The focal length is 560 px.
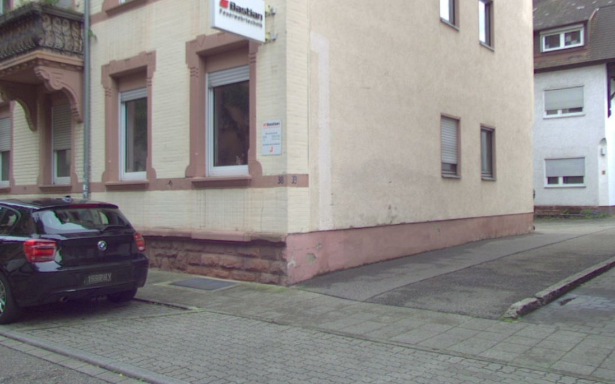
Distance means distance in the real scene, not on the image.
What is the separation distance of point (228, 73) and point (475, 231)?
7325mm

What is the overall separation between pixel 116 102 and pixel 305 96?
4.64 metres

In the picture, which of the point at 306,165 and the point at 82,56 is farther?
the point at 82,56

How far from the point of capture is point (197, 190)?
30.4ft

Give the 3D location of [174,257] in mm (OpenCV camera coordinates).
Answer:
(-2275, 1087, 9642)

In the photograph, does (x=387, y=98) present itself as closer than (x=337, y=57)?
No

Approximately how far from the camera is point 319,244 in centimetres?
862

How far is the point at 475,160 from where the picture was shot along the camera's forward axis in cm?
1346

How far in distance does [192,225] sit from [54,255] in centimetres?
325

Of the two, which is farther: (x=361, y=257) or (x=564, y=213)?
(x=564, y=213)

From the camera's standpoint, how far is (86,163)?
1135 centimetres

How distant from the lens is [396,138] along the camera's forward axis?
1049 cm

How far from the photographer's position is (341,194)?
9074 millimetres

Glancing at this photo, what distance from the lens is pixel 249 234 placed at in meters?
8.36

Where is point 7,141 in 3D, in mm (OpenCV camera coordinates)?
(-7617, -1254, 14287)

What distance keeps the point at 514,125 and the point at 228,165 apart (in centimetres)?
901

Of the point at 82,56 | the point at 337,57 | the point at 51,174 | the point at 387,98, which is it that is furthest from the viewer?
the point at 51,174

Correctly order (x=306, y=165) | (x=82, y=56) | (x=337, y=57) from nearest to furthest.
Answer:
(x=306, y=165), (x=337, y=57), (x=82, y=56)

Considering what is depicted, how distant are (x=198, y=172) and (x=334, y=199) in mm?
2322

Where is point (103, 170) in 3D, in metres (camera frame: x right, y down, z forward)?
(-4.02, -0.42, 11.08)

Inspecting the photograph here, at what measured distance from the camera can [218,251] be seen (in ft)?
29.3

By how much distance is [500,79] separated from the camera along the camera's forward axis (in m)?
14.9

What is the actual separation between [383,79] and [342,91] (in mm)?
1356
